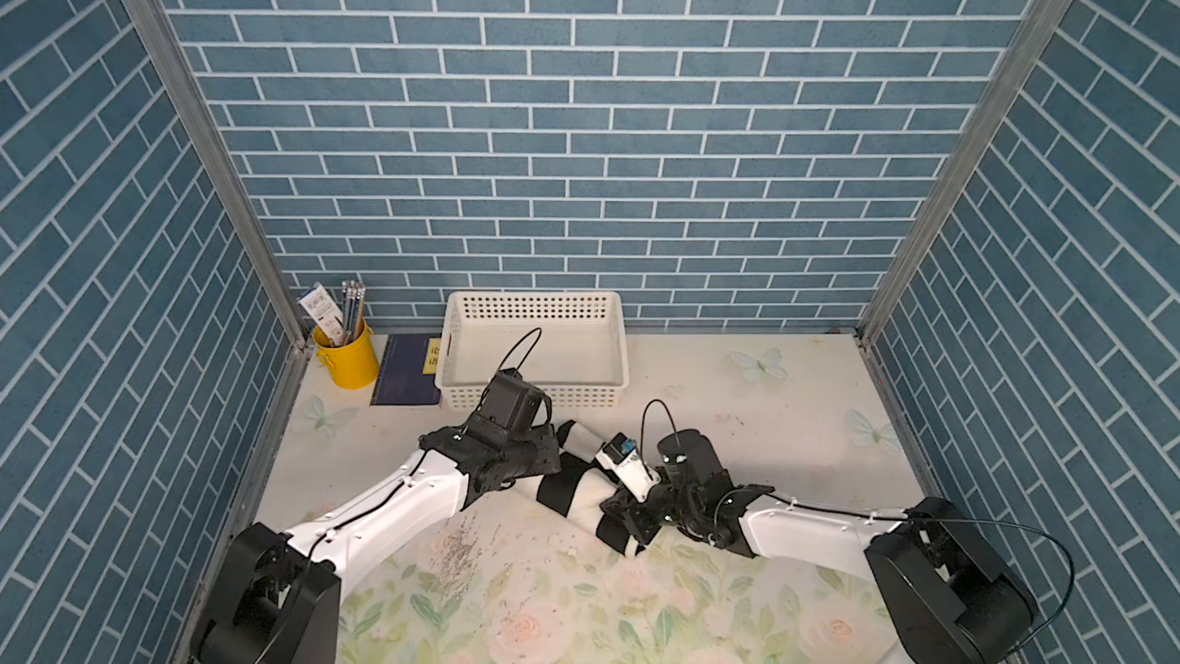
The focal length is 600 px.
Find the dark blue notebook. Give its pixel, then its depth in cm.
(401, 379), 113.8 cm
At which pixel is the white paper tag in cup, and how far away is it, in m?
(318, 304), 1.054 m
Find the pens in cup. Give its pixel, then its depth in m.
(354, 292), 1.047 m
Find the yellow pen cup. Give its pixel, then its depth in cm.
(353, 363), 107.9 cm
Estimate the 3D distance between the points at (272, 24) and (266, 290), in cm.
48.0
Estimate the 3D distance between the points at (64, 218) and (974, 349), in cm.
126.3
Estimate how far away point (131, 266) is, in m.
0.78
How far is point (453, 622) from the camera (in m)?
0.86
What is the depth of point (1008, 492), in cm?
88.7
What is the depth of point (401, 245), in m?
1.11
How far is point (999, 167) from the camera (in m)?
0.91
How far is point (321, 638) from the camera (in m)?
0.45
